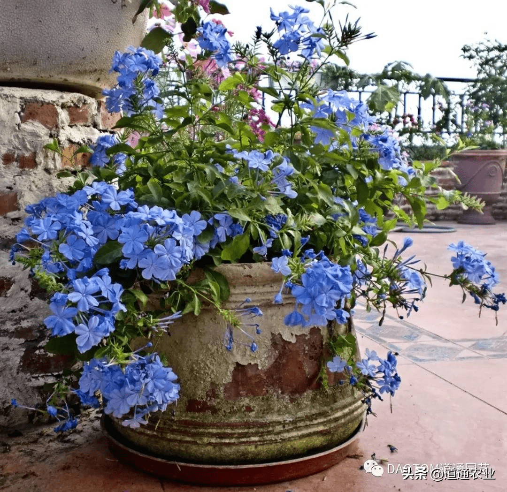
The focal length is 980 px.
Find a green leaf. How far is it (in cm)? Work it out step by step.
Pixel: (219, 283)
Opposite edges: (209, 268), (228, 298)
Apparent size = sqrt((228 - 209)^2 + (298 - 268)^2) = 36 px
Actual size ≈ 3.9 cm
Depth = focal length * actual size / apparent size = 980 * 3.9 / 36 = 106.2 cm
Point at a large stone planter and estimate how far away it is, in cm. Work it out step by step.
Pixel: (249, 387)
Opposite edges: (113, 421), (352, 328)
Apparent size = sqrt((352 - 113)^2 + (421 - 328)^2) = 256 px
Actual size ≈ 30.1 cm
Depth = focal length * actual size / apparent size = 980 * 30.1 / 256 = 115.2 cm
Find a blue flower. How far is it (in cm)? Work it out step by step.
Pixel: (89, 333)
Opposite edges: (78, 349), (101, 316)
Apparent size = sqrt((101 - 78)^2 + (349 - 316)^2) = 40 px
Actual size ≈ 4.0 cm
Depth = focal length * actual size / apparent size = 980 * 4.0 / 40 = 98.0 cm
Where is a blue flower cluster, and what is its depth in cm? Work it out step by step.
Pixel: (92, 232)
Opposite edges: (13, 256), (226, 214)
Apparent size = sqrt((226 - 13)^2 + (256 - 214)^2) = 217 px
Actual size ≈ 22.8 cm
Depth = focal length * actual size / apparent size = 980 * 22.8 / 217 = 103.0 cm
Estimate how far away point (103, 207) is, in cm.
107.3
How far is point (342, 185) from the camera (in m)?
1.236
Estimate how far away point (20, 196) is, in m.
1.330
